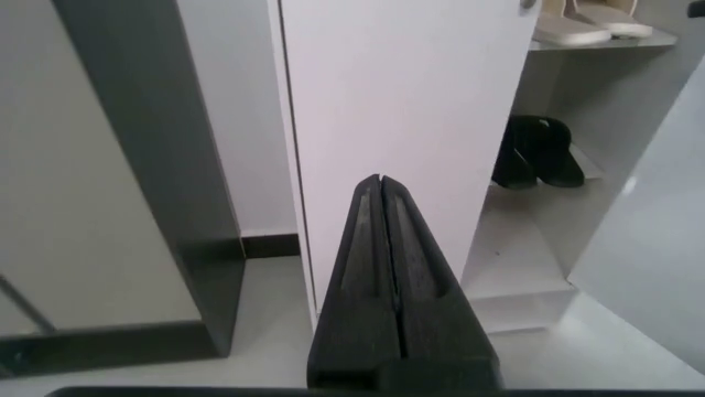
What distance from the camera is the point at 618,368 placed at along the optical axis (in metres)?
0.684

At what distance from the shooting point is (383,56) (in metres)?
0.340

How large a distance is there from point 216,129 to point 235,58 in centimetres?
13.9

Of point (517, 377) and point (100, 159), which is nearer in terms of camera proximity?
point (100, 159)

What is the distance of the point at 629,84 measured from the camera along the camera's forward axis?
501 mm

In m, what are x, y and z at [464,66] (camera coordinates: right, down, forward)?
(0.114, -0.135, 0.354)

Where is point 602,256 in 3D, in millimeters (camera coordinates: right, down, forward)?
(409, 84, 579)

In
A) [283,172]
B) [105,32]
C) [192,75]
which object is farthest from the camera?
[283,172]

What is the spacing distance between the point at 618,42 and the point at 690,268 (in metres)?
0.313

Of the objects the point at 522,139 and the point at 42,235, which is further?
the point at 522,139

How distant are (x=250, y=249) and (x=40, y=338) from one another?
401 millimetres

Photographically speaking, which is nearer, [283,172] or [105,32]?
[105,32]

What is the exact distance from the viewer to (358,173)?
0.425 m

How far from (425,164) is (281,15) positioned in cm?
22.2

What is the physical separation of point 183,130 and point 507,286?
60.2 centimetres

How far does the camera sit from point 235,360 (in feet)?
2.291

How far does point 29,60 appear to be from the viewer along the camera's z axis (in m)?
0.314

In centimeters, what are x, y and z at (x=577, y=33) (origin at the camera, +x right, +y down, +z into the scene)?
(25.0, -18.6, 39.1)

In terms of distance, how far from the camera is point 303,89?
13.85 inches

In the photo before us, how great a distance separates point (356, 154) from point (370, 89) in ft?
0.251

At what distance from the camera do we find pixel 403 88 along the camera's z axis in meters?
0.363

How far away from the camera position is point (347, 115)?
1.228ft

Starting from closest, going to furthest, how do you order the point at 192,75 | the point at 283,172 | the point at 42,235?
the point at 42,235
the point at 192,75
the point at 283,172
